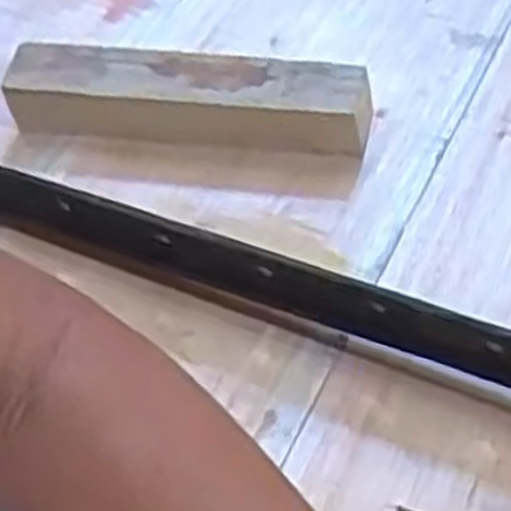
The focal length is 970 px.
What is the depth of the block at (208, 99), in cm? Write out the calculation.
Endpoints: (0, 87), (374, 115)
Actual size ≈ 27.5 cm
Apparent size = √((374 − 0)² + (115 − 87)²) = 375 px
Distance from the camera = focal length × actual size / apparent size = 970 × 27.5 / 375 = 71.1 cm
